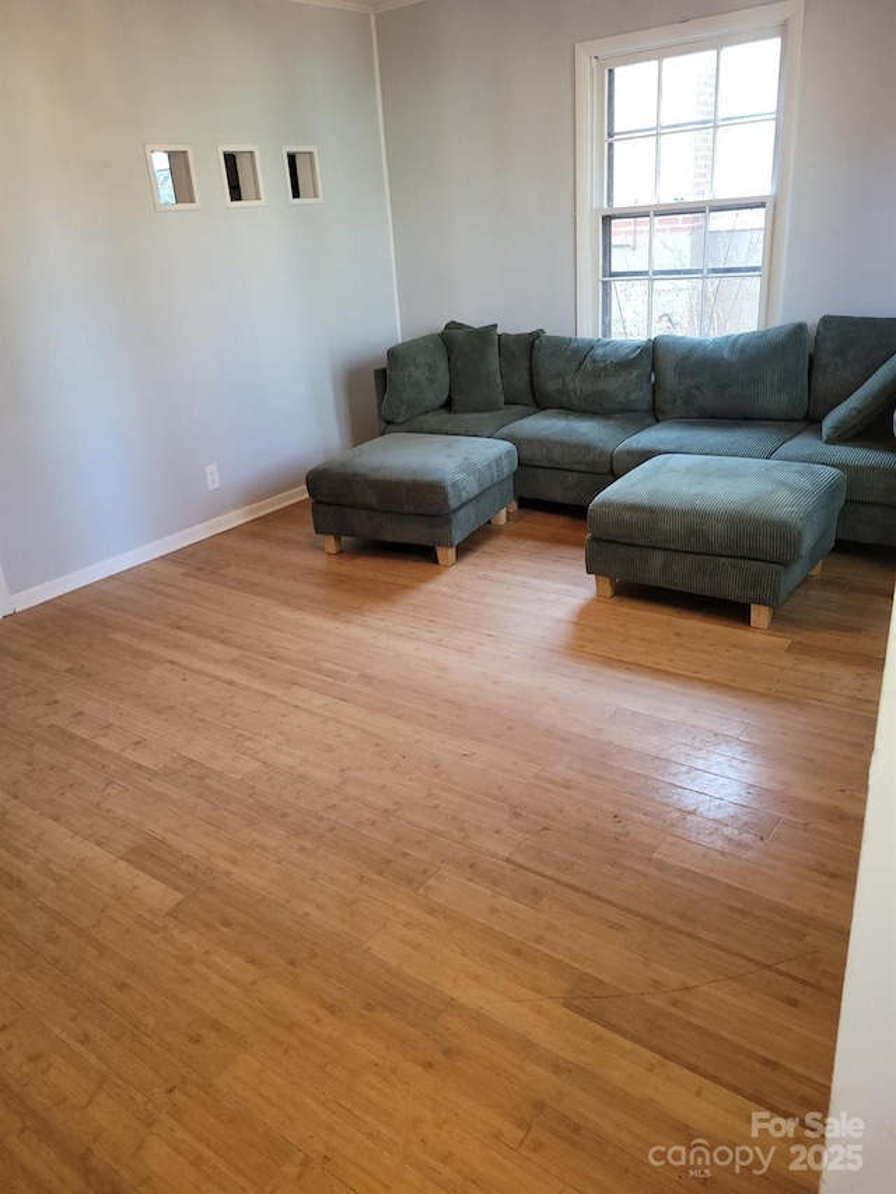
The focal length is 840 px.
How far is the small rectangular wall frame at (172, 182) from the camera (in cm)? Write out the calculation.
Endpoints: (167, 146), (178, 209)
Physical span ≈ 30.2 cm
Span in pixels = √((178 − 167)² + (209 − 146)²) = 64 px
Distance from the camera = focal length × physical span / span in pixels = 840 × 30.2 / 64 = 396.4 cm
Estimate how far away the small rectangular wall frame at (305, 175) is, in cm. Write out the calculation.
Endpoints: (300, 149), (306, 202)
Physical span ≈ 29.5 cm
Span in pixels = √((306 − 300)² + (202 − 149)²) = 53 px
Distance from the camera = focal length × physical span / span in pixels = 840 × 29.5 / 53 = 467.5 cm
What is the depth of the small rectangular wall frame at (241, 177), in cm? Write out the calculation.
Endpoints: (238, 147), (245, 206)
Physical span ≈ 30.3 cm
Span in pixels = √((245 − 238)² + (206 − 147)²) = 59 px
Distance from the camera = focal length × physical span / span in pixels = 840 × 30.3 / 59 = 431.4 cm
